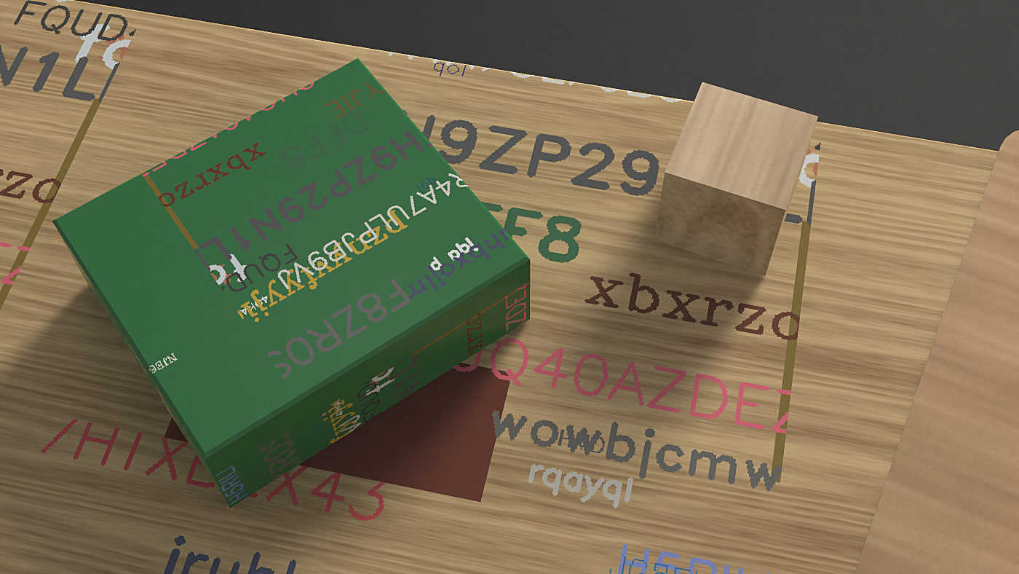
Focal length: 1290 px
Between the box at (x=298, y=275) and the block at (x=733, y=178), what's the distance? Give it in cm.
10.1 cm.
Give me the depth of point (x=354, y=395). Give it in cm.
28.0 cm.
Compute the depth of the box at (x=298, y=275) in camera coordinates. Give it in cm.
28.1 cm.
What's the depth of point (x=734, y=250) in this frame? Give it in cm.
31.0 cm.
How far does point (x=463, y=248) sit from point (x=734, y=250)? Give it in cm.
6.9 cm.
